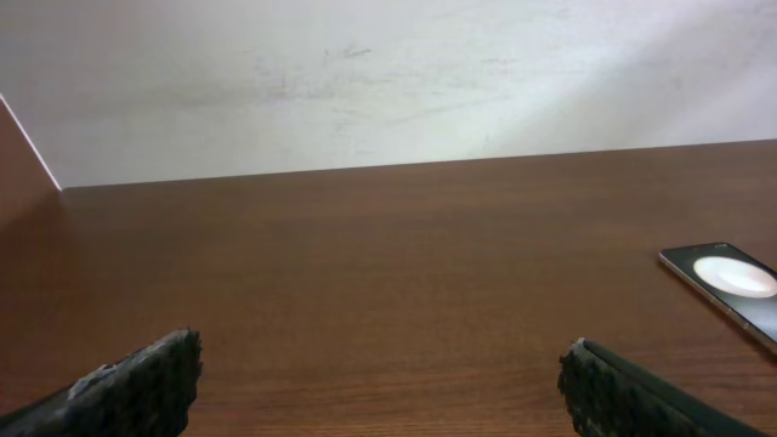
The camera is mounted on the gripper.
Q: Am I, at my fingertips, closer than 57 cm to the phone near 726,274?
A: yes
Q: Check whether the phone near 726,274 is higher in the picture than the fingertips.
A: yes
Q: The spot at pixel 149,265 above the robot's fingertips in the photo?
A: yes
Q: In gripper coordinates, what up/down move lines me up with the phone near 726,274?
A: 11.9 cm down
